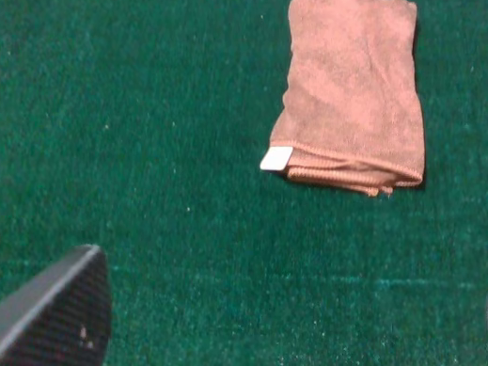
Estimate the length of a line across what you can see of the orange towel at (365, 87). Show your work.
Real size ≈ 10.3 cm
Endpoints: (288, 77), (417, 95)
Size in the image = sqrt((417 - 288)^2 + (95 - 77)^2) = 130 px
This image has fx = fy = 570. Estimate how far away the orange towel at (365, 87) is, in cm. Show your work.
Distance = focal length * real size / size in the image = 570 * 10.3 / 130 = 45.2 cm
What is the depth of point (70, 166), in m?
0.43
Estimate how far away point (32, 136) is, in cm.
44.6
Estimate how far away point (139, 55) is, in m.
0.49
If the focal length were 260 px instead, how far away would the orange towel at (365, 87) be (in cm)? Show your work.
Distance = focal length * real size / size in the image = 260 * 10.3 / 130 = 20.6 cm
